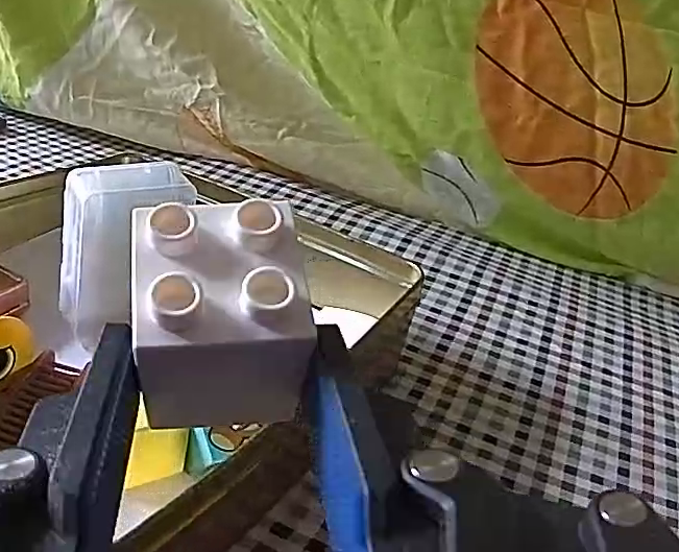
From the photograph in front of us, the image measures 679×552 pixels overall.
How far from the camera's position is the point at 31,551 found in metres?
0.067

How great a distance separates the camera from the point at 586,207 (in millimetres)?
420

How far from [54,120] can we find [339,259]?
336 millimetres

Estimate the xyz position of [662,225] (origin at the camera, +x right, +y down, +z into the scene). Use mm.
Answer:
(229, -26, 410)

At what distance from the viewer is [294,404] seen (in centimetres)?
12.2

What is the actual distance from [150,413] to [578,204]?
1.218 ft

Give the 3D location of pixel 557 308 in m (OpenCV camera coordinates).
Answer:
(0.143, 0.024, 0.403)

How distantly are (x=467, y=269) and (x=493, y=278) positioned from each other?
0.75 inches

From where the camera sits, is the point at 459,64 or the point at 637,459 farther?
the point at 459,64

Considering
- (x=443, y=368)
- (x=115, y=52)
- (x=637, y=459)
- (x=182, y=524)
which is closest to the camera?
(x=182, y=524)

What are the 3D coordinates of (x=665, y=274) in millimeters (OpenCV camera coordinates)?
(243, 8, 431)

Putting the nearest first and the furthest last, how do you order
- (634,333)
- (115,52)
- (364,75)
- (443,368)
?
1. (443,368)
2. (634,333)
3. (364,75)
4. (115,52)

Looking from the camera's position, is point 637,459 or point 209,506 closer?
point 209,506

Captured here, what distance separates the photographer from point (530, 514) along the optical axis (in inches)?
3.20

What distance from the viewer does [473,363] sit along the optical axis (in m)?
0.335

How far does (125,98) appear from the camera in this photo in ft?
1.636

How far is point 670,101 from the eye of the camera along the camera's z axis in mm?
374

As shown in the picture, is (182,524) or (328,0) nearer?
(182,524)

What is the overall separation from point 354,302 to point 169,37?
287mm

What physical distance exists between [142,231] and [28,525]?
60 millimetres

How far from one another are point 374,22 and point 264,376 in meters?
0.352

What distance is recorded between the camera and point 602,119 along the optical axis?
39.2 centimetres

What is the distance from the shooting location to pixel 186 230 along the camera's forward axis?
0.111 metres
